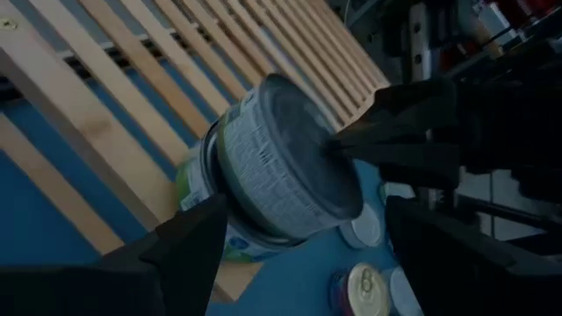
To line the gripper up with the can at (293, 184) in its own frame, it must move 0.004 metres up.
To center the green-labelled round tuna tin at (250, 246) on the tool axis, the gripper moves 0.026 metres left and 0.034 metres down.
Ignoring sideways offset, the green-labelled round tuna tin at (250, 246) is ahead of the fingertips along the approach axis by 0.023 metres.
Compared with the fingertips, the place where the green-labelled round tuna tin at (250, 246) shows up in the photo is lower.
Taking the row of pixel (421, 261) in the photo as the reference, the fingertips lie above it.
